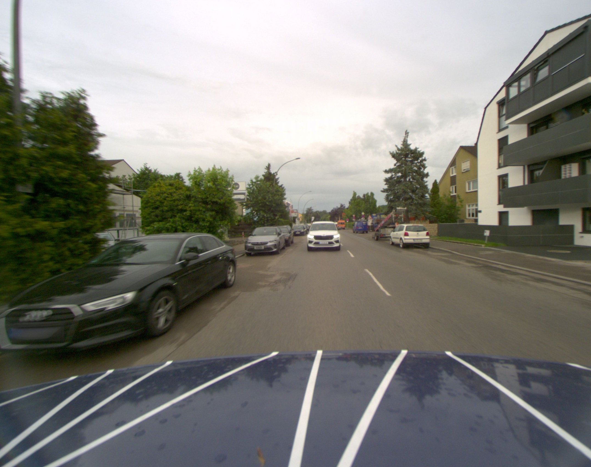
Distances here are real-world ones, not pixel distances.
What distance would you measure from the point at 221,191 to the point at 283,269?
7.16m

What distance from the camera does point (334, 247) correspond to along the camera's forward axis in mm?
14445

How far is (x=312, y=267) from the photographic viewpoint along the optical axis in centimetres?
927

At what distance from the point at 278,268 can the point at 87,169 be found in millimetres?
5929

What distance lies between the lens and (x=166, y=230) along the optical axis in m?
13.2

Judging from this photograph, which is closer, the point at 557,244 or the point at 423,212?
the point at 557,244

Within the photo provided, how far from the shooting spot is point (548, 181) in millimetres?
12647

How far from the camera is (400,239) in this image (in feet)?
48.8

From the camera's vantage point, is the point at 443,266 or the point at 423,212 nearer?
the point at 443,266

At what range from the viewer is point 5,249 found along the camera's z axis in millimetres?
5030

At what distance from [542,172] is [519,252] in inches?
224

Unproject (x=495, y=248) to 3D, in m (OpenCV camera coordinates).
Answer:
(10.72, 0.82, 12.38)

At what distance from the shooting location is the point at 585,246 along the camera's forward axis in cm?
1173

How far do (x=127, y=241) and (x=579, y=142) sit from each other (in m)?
30.5

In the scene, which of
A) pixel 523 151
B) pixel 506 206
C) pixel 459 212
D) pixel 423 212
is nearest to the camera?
pixel 523 151

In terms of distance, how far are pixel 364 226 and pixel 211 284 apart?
1381 inches

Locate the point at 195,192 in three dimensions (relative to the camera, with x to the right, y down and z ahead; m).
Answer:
(-5.14, -2.19, 13.68)

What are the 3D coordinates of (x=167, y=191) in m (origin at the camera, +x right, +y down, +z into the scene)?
(-6.36, -2.16, 13.35)

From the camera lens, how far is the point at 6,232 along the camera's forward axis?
4.87 meters

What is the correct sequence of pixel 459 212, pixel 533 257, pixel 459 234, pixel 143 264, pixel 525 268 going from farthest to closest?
pixel 459 212 → pixel 459 234 → pixel 533 257 → pixel 525 268 → pixel 143 264

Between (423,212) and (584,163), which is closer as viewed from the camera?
(584,163)

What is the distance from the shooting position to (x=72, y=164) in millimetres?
6162

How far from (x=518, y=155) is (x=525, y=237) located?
5.43 m
